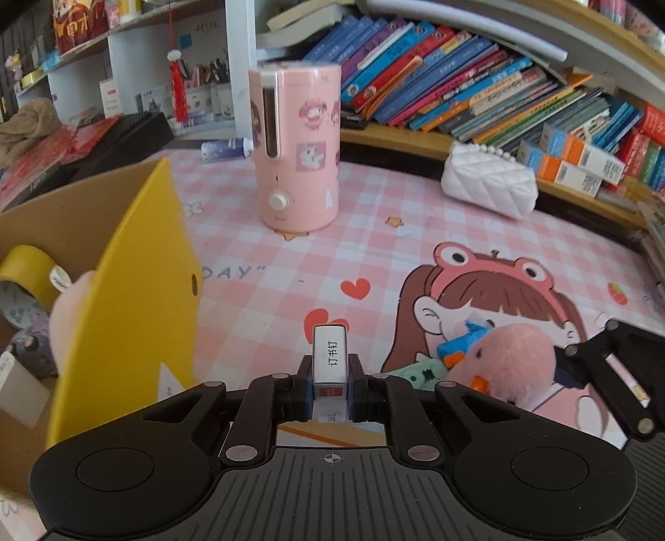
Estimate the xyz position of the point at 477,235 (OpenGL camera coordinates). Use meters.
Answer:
(0.157, 0.057, -0.314)

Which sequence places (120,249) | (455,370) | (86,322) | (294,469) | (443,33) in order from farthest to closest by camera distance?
(443,33) > (455,370) > (120,249) > (86,322) > (294,469)

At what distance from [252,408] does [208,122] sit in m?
0.642

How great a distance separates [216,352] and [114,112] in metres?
0.769

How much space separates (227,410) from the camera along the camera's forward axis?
0.087 meters

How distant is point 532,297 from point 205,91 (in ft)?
2.367

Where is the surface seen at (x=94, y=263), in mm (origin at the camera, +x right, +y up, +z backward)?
(-208, 21, -210)

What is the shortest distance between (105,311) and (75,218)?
0.155m

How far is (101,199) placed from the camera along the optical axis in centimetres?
17.7

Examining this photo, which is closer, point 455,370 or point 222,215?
point 455,370

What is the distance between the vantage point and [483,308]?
0.795ft

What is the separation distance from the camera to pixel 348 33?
355mm

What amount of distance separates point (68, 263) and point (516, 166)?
0.507 metres

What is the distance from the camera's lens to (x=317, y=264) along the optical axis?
272 millimetres

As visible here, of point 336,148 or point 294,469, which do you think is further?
point 336,148

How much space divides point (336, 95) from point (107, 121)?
0.598 meters

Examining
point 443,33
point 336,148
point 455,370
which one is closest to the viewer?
point 455,370

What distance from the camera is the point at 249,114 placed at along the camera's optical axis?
16.38 inches

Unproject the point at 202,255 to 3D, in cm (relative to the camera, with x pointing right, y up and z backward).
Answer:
(-12.7, 3.0, -27.8)

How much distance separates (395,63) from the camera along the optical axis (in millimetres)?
371

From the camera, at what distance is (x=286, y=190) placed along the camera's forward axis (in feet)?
0.875

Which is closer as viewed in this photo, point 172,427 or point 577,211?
point 172,427

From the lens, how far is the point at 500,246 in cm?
30.3
